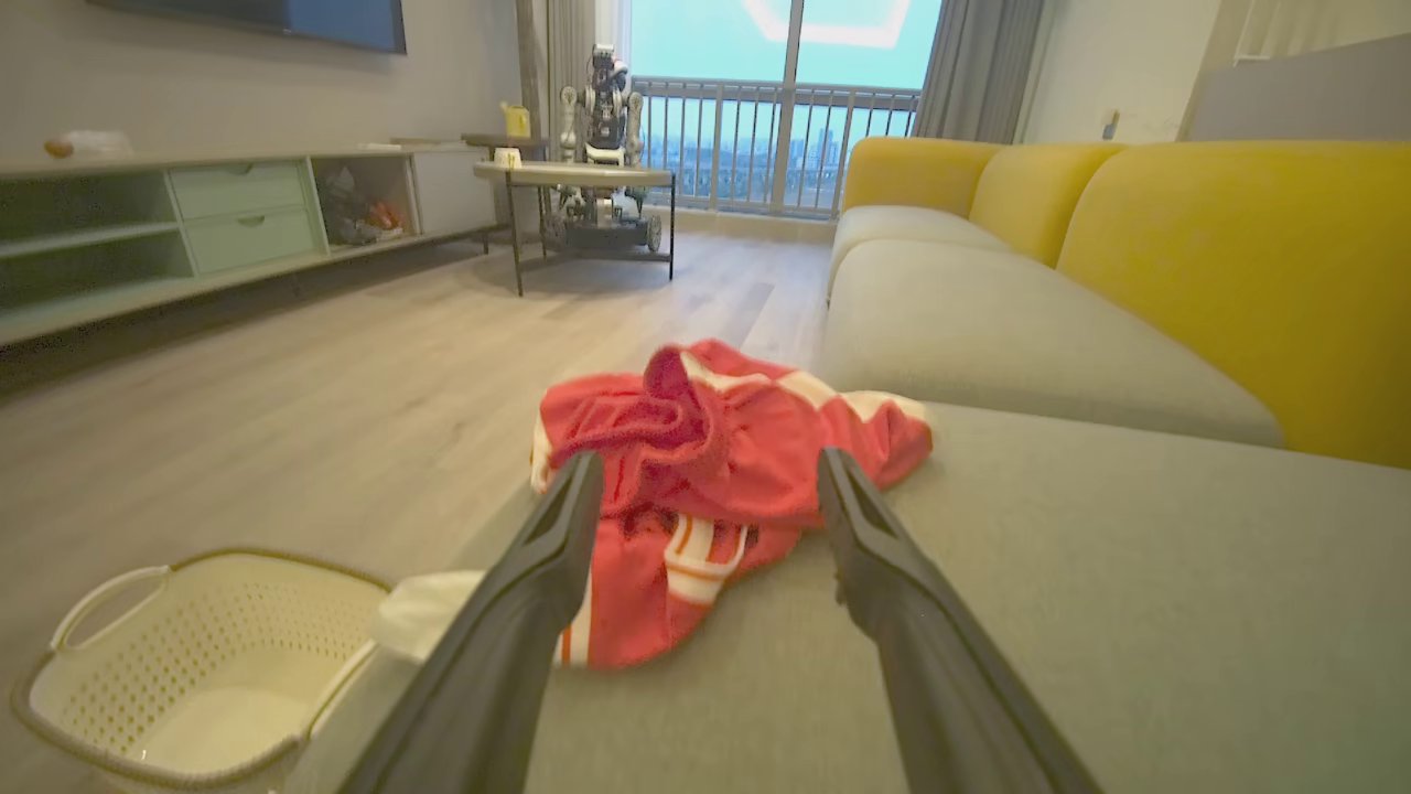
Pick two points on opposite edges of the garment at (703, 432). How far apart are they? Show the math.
Actual size: about 14.4 cm
Endpoints: (673, 346), (751, 569)
Size in the image = sqrt((751 - 673)^2 + (569 - 346)^2) = 236 px
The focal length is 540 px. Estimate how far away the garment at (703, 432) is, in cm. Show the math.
Depth = focal length * actual size / size in the image = 540 * 14.4 / 236 = 32.9 cm
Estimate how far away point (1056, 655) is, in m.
0.256
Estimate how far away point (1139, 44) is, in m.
1.825
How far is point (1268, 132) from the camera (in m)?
1.202
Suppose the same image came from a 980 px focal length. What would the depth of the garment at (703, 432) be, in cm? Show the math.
Depth = focal length * actual size / size in the image = 980 * 14.4 / 236 = 59.8 cm
